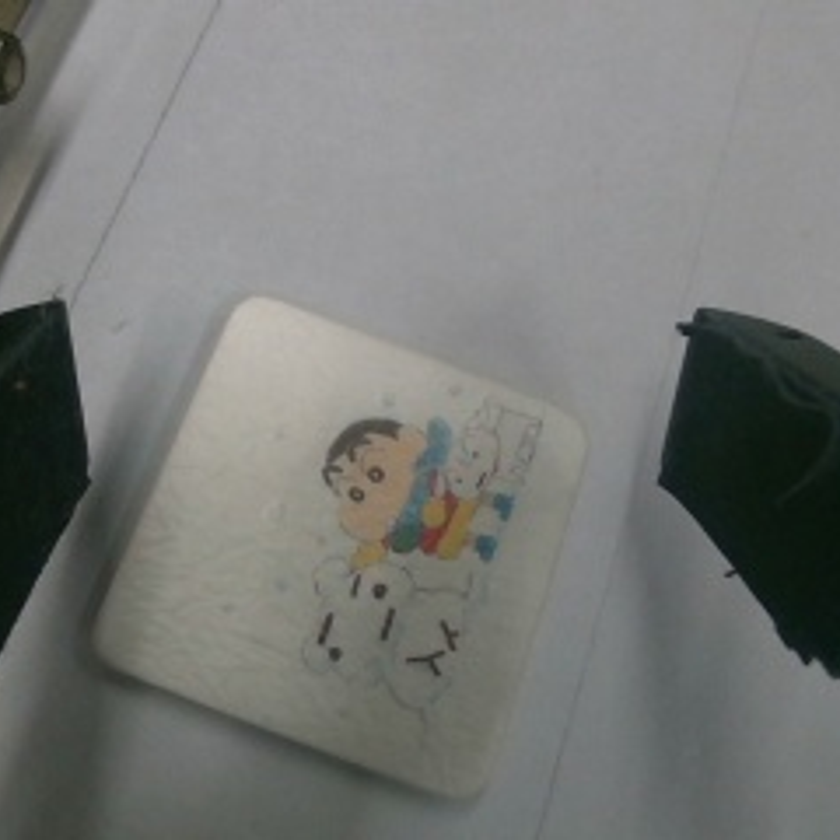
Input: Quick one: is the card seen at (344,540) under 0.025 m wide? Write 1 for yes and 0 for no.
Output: 0
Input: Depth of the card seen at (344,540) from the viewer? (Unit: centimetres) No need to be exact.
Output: 11 cm
